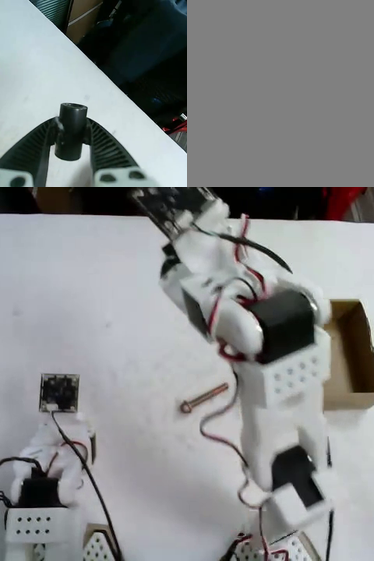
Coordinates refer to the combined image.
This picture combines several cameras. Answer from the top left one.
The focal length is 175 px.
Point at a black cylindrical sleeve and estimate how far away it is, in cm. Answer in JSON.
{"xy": [72, 136], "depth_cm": 12.4}
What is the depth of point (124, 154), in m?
0.092
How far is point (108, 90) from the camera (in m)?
0.465
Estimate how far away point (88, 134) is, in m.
0.121
